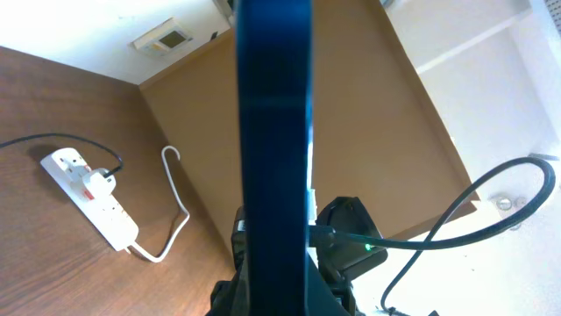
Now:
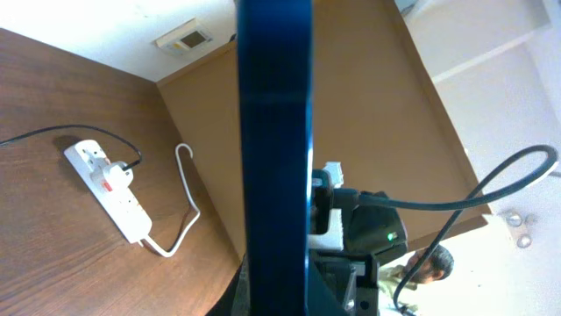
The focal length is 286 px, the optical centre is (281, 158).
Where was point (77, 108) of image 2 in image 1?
[53, 116]
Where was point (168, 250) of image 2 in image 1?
[157, 255]
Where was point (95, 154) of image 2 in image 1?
[74, 162]
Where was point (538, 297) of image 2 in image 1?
[530, 277]
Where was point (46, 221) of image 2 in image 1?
[23, 235]
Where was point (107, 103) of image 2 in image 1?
[86, 109]
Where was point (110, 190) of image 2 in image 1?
[92, 198]
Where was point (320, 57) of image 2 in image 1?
hidden
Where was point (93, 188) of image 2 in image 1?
[74, 197]
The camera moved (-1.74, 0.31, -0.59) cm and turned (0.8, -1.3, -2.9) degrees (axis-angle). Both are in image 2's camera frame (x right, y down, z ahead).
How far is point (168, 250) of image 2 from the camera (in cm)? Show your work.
In image 1: (157, 255)
Lens distortion: small
With the camera's turn undone = (157, 255) rotated by (-0.8, 1.3, 2.9) degrees = (159, 252)
Parallax in x = 159 - 168 = -9 px, too small to triangulate
Estimated depth ≈ 63.3 cm
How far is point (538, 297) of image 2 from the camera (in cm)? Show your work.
In image 1: (530, 277)
Lens distortion: small
With the camera's turn undone = (530, 277) rotated by (-0.8, 1.3, 2.9) degrees = (537, 297)
Parallax in x = 537 - 538 = -1 px, too small to triangulate
Estimated depth ≈ 204.8 cm
